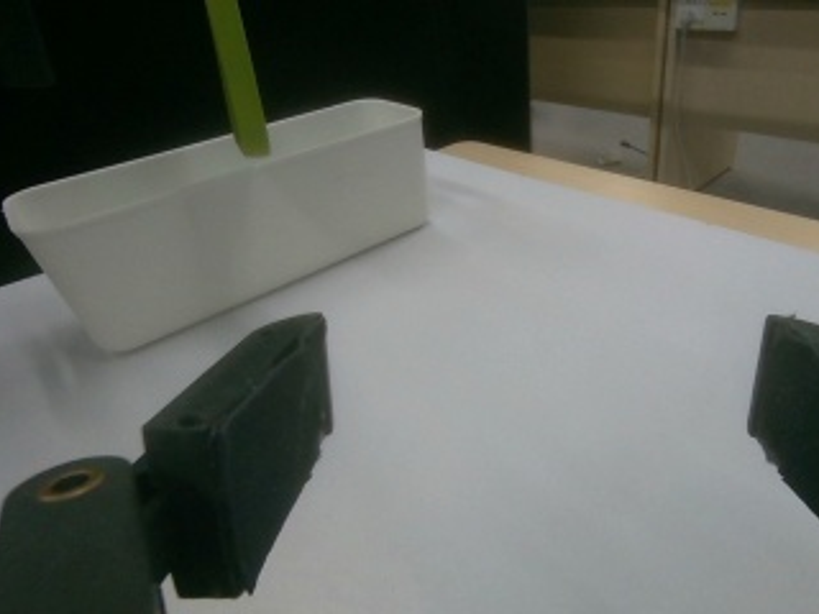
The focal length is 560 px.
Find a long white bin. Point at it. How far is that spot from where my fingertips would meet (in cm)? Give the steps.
Where the fingertips would meet: pixel (534, 339), depth ~ 11.2 cm
Long white bin: pixel (165, 236), depth ~ 34.3 cm
Forward = object depth - fingertip depth = 34.3 - 11.2 = 23.1 cm
Right of the fingertips ~ -21.0 cm
Down from the fingertips ~ -5.0 cm
Straight-line distance = sqrt(forward**2 + right**2 + down**2) = sqrt(23.1**2 + (-21.0)**2 + (-5.0)**2) = 31.6 cm
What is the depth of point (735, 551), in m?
0.216
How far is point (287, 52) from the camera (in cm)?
102.2
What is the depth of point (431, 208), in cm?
51.2
